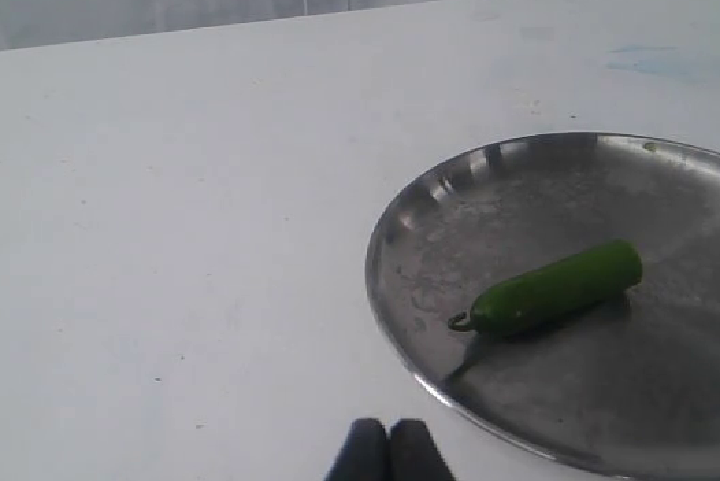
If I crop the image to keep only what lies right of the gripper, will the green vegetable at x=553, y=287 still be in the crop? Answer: Yes
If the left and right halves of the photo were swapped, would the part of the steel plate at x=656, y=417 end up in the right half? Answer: No
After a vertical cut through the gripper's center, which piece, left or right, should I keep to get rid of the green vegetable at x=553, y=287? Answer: Left
